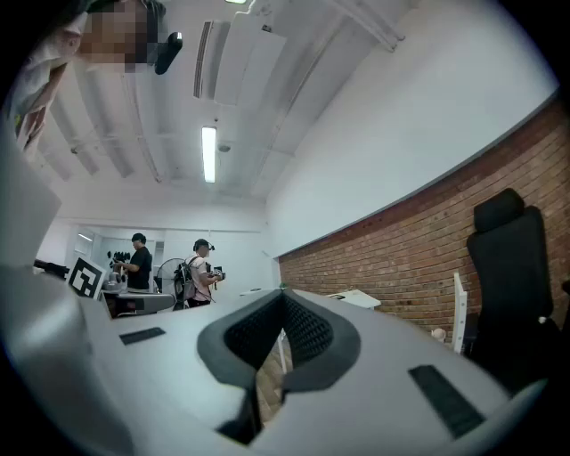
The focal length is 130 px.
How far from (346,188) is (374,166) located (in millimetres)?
363

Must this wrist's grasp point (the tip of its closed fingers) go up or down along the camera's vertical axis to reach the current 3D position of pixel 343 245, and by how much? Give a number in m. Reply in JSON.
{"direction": "down", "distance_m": 0.182}

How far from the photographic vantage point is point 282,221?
2.700 meters

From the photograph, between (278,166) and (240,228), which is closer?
(278,166)

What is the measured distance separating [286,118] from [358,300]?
2387 mm

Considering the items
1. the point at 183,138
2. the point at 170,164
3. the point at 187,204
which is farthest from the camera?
the point at 187,204

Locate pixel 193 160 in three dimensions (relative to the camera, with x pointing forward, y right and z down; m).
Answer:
(2.358, -1.999, -1.388)

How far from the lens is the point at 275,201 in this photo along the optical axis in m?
3.109

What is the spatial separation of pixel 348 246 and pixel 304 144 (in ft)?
5.744

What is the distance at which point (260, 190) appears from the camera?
337.7 cm

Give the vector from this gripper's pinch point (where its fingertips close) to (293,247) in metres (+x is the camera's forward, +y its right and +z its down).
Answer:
(2.170, 0.120, 0.323)

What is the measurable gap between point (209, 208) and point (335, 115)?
10.456 ft

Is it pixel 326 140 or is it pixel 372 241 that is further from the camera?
pixel 326 140

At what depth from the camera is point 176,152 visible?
2057mm

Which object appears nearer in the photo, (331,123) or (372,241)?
(372,241)

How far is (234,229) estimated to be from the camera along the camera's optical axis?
313.7 cm

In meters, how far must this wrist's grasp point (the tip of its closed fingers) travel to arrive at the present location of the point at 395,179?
1.194

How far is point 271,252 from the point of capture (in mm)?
3254

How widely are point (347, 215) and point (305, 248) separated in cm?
109.1

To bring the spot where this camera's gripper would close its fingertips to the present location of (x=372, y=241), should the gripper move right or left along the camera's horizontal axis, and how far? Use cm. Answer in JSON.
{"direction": "right", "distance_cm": 83.6}

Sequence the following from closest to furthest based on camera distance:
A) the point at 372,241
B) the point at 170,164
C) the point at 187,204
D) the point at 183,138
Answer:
1. the point at 372,241
2. the point at 183,138
3. the point at 170,164
4. the point at 187,204

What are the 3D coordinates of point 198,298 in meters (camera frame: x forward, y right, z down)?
(1.332, -1.083, 0.897)

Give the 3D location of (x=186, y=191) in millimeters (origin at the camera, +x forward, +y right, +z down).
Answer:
(2879, -2554, -853)

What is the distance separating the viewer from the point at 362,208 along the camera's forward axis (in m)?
1.136

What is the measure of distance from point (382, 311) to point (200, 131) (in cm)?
352.7

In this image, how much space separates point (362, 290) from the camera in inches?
47.36

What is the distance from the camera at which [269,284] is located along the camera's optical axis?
297.2 cm
